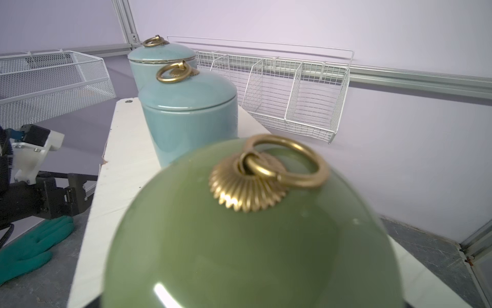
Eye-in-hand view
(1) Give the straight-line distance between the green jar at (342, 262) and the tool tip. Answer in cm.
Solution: 4.6 cm
